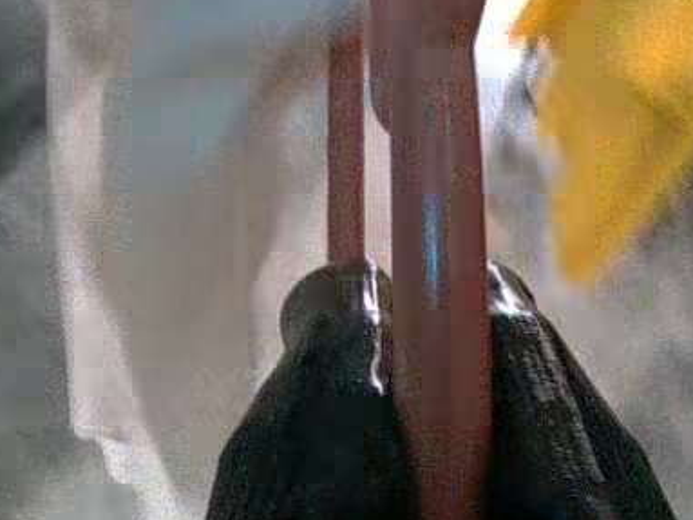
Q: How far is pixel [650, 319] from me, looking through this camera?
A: That's 97.0 cm.
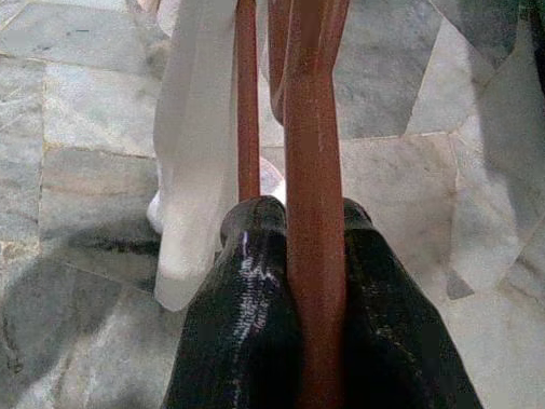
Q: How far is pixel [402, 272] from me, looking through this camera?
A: That's 6.7 cm.
